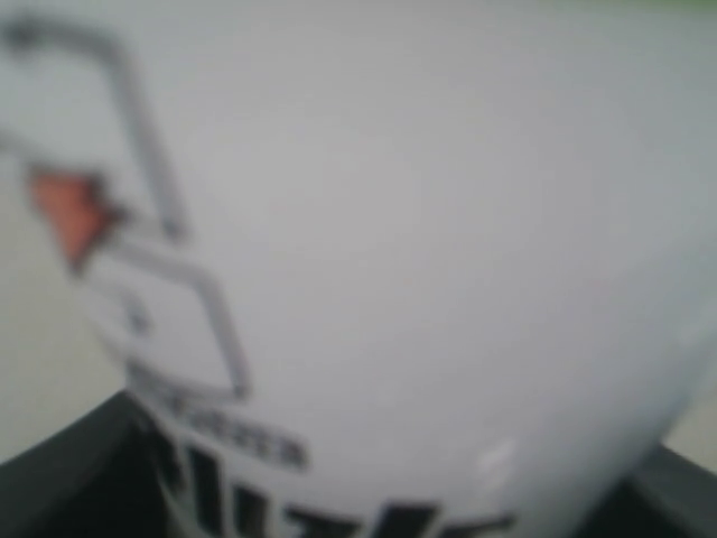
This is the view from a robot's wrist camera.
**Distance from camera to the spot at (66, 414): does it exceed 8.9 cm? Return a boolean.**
true

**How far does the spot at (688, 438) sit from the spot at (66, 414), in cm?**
18.2 cm

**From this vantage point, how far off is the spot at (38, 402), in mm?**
180 mm

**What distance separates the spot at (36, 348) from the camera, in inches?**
7.8 in

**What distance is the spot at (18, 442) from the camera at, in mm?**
170 mm

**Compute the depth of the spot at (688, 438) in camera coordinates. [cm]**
15.0 cm

